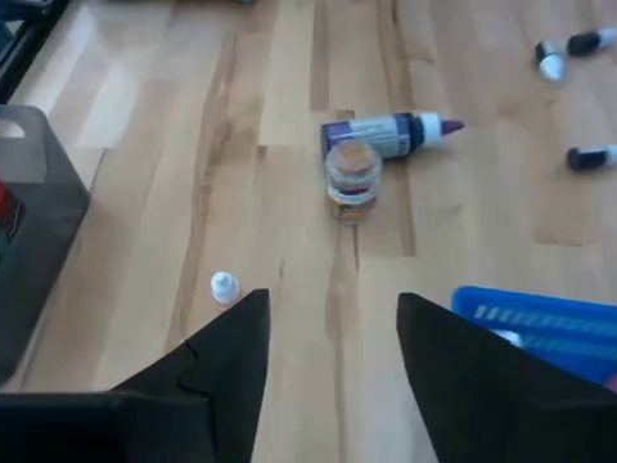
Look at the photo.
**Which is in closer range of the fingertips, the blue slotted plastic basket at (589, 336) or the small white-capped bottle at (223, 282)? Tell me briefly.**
The small white-capped bottle is the nearer one.

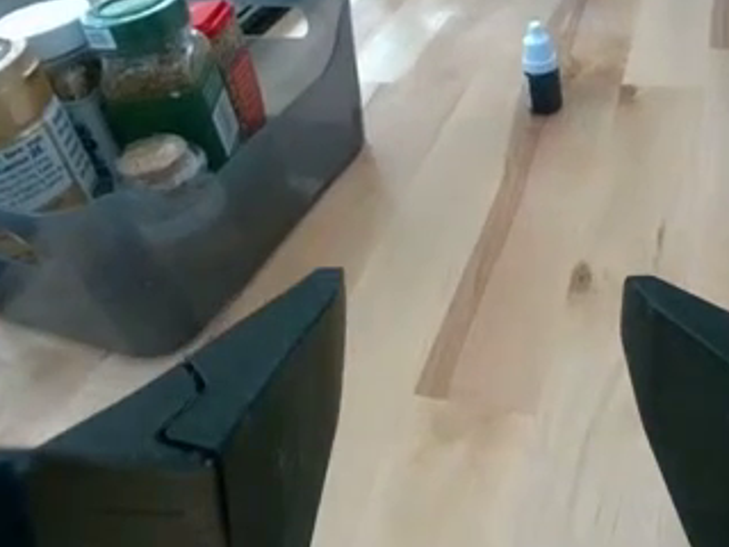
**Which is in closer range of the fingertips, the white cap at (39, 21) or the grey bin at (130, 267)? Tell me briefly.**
The grey bin is the nearer one.

